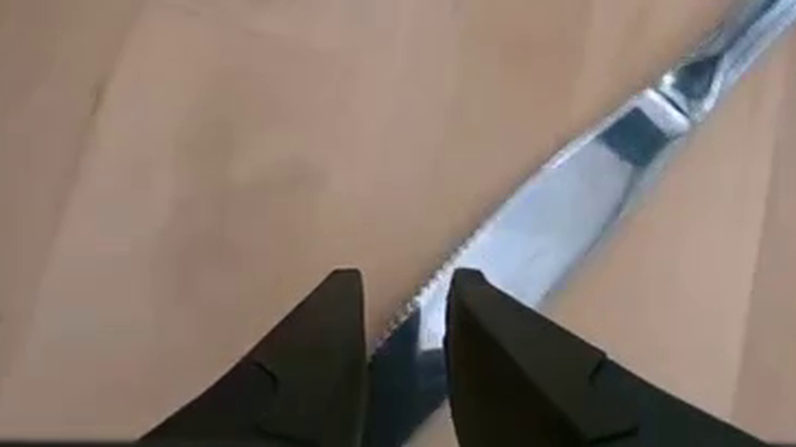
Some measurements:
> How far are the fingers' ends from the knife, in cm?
roughly 4.3 cm
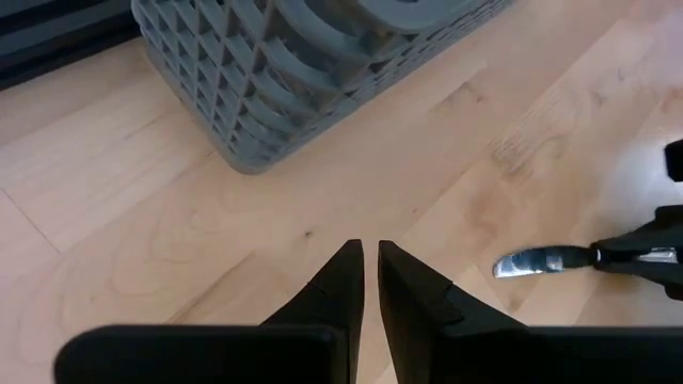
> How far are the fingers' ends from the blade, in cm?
roughly 18.7 cm
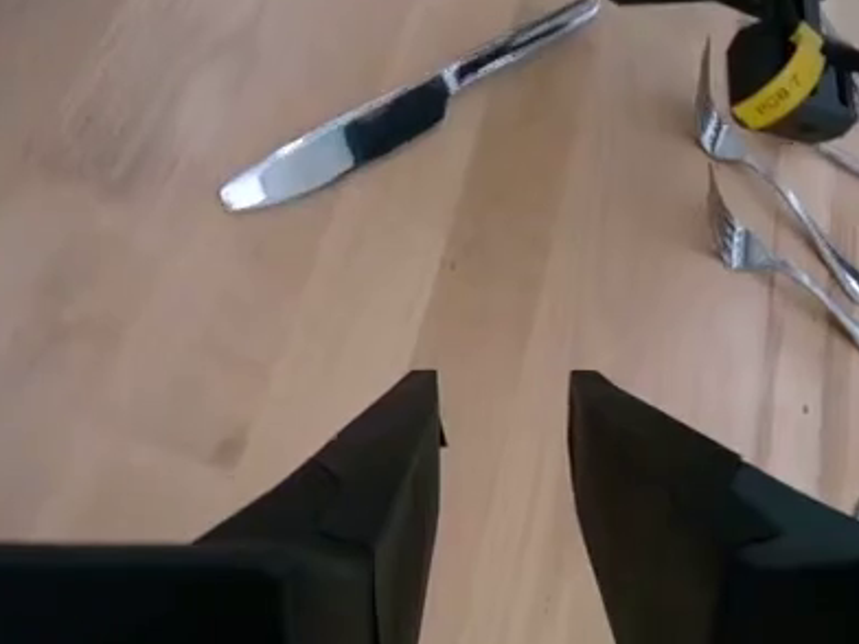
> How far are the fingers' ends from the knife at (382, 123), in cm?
roughly 18.9 cm
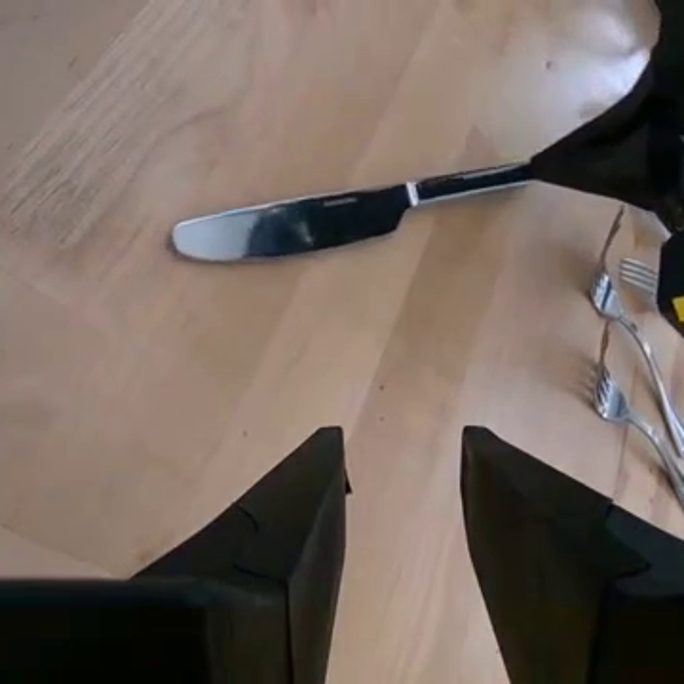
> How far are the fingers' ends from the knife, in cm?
roughly 14.2 cm
